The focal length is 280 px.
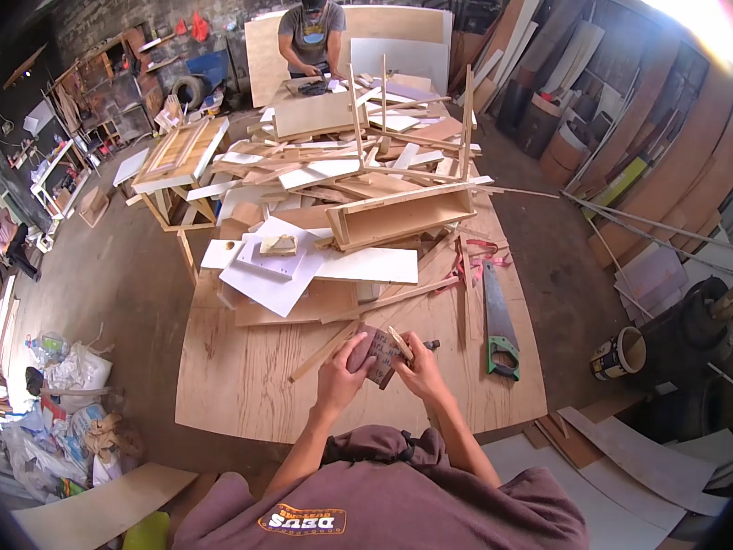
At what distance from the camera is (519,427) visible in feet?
4.322

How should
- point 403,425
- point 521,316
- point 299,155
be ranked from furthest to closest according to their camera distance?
point 299,155, point 521,316, point 403,425

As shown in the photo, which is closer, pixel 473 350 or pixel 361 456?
pixel 361 456

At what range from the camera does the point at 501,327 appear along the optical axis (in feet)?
2.797

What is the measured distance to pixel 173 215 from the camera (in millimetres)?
1974

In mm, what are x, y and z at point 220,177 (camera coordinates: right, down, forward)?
(-737, -485, 1218)

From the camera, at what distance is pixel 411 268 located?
820mm

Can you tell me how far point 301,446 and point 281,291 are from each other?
0.455 m

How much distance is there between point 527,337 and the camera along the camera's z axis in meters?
0.829

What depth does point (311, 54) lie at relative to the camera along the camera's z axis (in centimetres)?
162.8

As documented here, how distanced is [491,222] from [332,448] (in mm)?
1012

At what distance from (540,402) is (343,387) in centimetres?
69.3

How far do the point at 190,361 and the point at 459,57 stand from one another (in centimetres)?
417.0

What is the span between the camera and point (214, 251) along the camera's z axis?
2.803 ft

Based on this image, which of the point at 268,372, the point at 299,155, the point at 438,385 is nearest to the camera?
the point at 438,385

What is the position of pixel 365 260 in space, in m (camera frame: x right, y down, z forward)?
(-0.002, -0.041, 0.823)

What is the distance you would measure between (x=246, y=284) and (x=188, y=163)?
1.415m

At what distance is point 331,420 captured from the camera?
1.451 feet

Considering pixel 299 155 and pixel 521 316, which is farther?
pixel 299 155

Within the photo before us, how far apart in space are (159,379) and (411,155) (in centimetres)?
191.8

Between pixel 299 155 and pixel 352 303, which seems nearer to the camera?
pixel 352 303

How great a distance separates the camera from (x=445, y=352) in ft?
2.715

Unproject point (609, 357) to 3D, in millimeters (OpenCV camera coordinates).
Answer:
(1621, 570, 1288)
